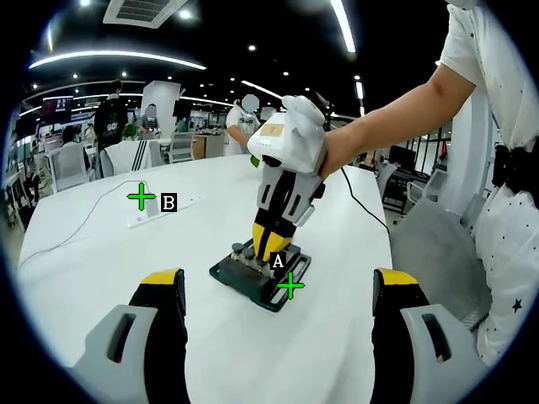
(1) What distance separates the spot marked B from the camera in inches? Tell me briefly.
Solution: Roughly 20.0 inches.
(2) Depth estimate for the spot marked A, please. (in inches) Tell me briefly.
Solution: Estimated at 10.5 inches.
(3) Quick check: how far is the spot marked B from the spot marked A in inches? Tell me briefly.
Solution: Around 22.9 inches, point to point.
